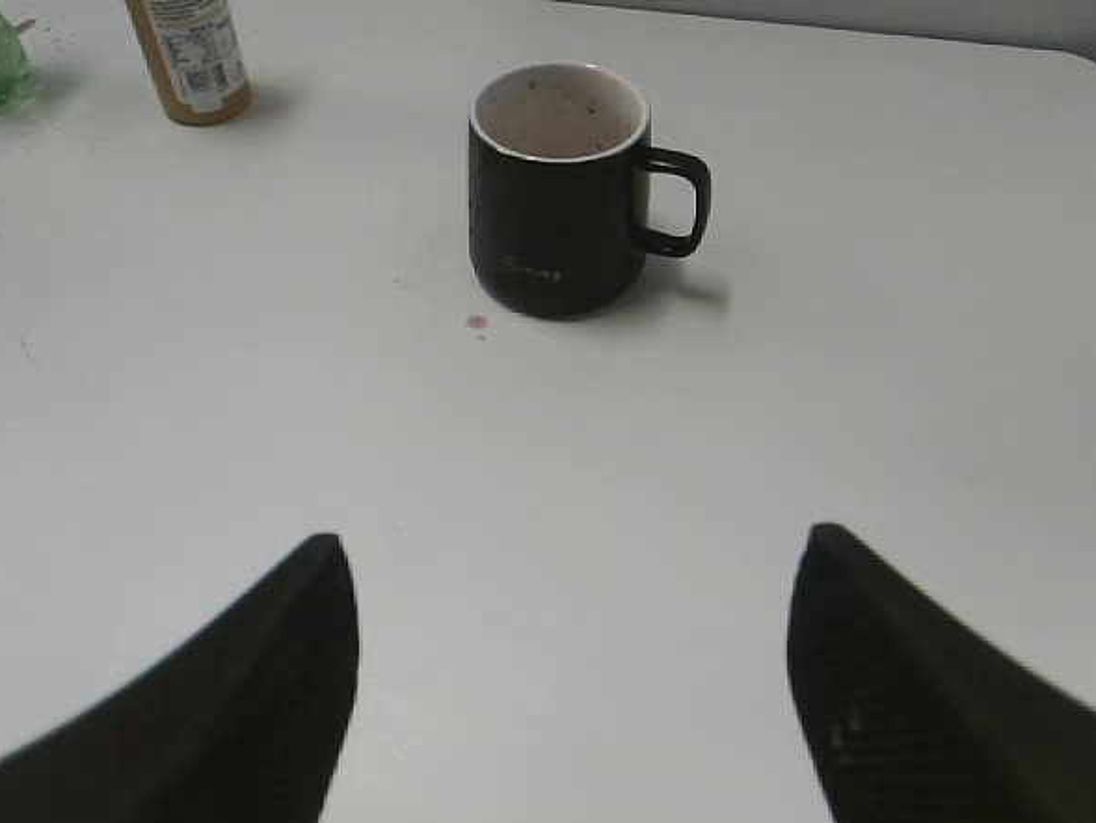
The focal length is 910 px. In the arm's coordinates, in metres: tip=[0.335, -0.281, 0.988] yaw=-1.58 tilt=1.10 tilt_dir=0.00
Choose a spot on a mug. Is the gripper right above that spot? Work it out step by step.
Mug: at (559, 196)
Spot straight below the gripper: below the picture
Gap right in the picture ≈ -0.007 m
Gap up in the picture ≈ 0.259 m
Picture right, in the arm's axes = (cos(yaw), sin(yaw)) = (cos(-1.58), sin(-1.58)) = (-0.009, -1.000)
Picture up, in the arm's axes = (-sin(yaw), cos(yaw)) = (1.000, -0.009)
Move = gap right · picture right + gap up · picture up = -0.007 · (-0.009, -1.000) + 0.259 · (1.000, -0.009) = (0.259, 0.005) m
Goal = tip + move = (0.335, -0.281) + (0.259, 0.005) = (0.594, -0.276) m
Distance to move = √(0.259² + 0.005²) = 0.259 m
Lined up (within 0.02 m)? 0.259 ≥ 0.02, so no
